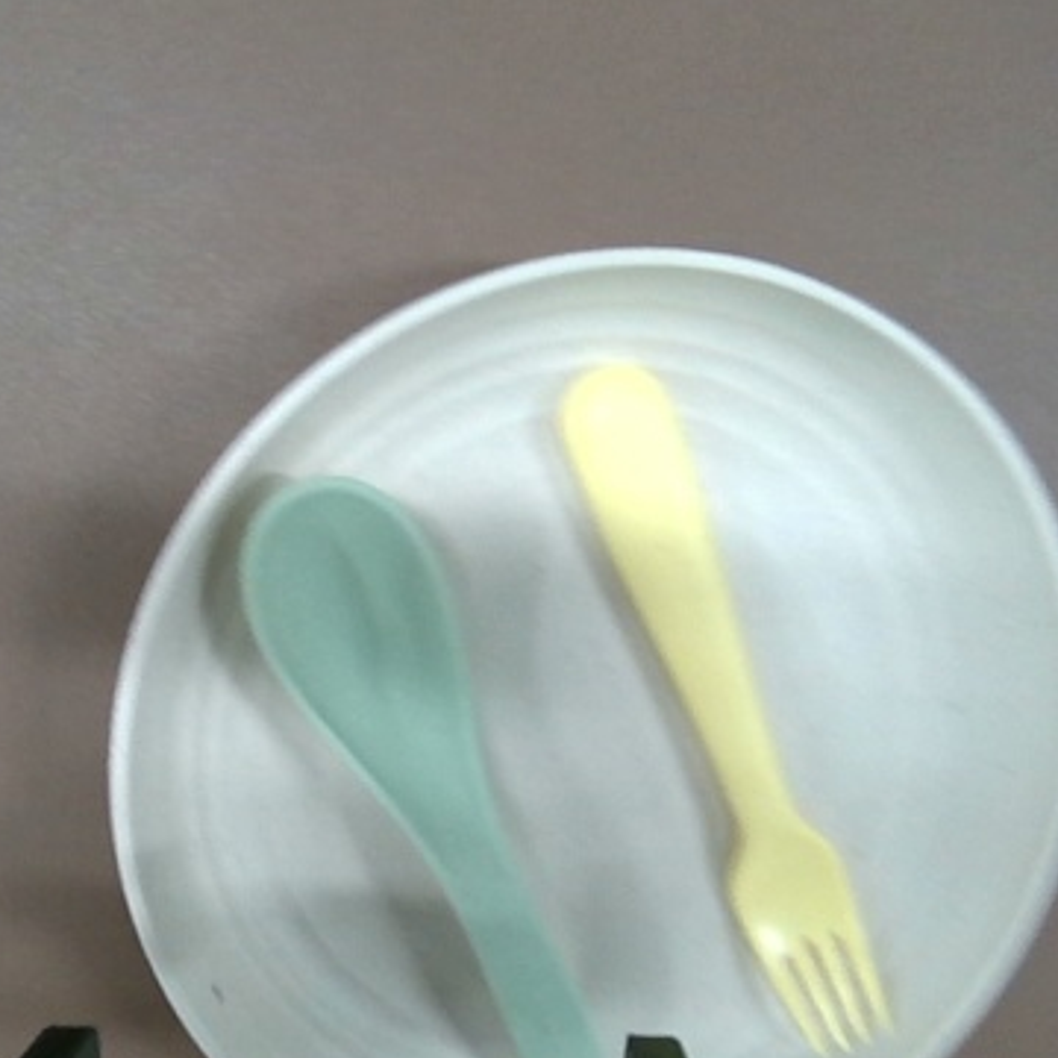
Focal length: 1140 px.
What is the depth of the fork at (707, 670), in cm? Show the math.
Actual size ~ 16.3 cm
Edges: (596, 369), (848, 1049)
Size in the image = sqrt((848 - 596)**2 + (1049 - 369)**2) = 725 px
Depth = focal length * actual size / size in the image = 1140 * 16.3 / 725 = 25.6 cm
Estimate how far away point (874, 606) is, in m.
0.252
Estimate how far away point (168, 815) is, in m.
0.231
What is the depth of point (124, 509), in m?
0.224
